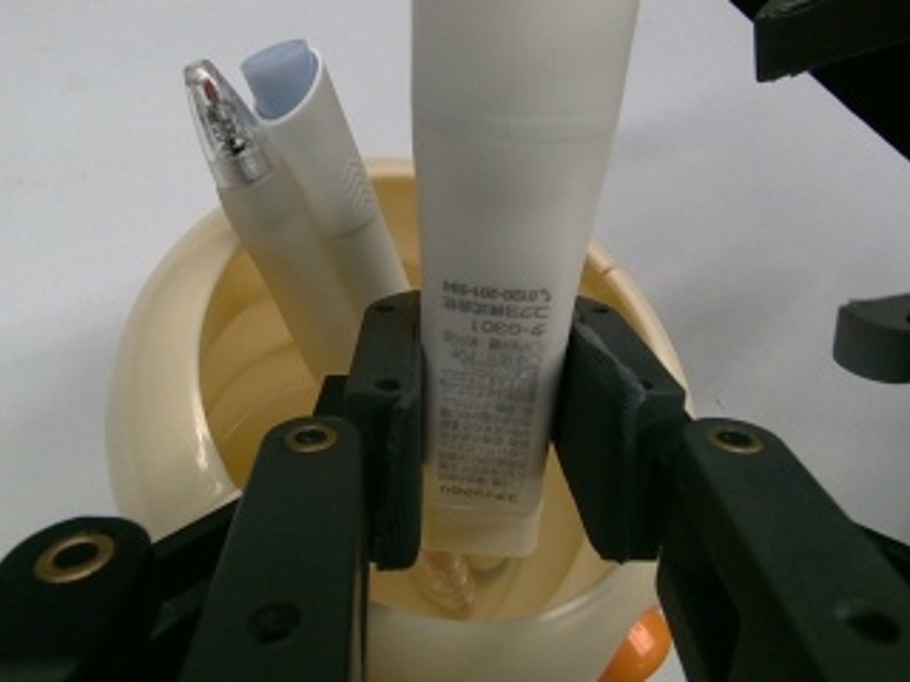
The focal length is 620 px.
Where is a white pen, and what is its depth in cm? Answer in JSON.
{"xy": [260, 194], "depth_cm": 8.9}
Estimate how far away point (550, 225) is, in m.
0.073
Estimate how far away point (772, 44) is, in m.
0.179
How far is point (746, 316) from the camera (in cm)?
27.7
